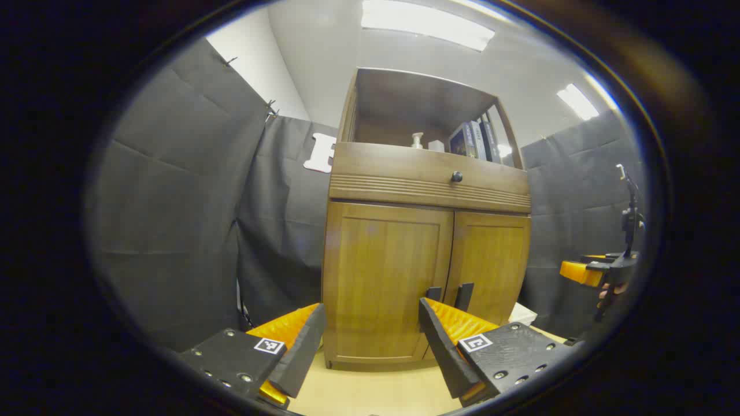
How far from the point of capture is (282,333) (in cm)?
7.6

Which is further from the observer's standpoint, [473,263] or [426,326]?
[473,263]

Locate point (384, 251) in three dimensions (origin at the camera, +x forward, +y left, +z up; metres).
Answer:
(0.244, -0.020, -0.062)

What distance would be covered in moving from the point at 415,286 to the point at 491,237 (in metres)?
0.15

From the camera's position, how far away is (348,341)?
0.22 meters

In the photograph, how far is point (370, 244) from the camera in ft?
0.80

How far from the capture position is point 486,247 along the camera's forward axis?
0.25m

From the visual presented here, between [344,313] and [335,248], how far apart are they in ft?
0.37

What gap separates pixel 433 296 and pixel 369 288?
9.5cm

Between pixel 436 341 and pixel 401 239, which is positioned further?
pixel 401 239

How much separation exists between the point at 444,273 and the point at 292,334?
9.03 inches

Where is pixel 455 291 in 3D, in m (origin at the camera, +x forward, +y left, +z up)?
(0.239, -0.133, -0.142)

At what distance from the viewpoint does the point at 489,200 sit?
0.26 m

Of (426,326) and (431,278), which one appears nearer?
(426,326)

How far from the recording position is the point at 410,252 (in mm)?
245

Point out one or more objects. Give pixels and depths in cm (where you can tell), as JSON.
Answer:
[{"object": "brown wooden shoe cabinet", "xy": [428, 190]}, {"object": "round dark knob", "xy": [457, 177], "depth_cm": 25.1}]

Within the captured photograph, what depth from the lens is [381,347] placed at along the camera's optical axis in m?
0.22

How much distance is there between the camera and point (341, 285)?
0.768ft
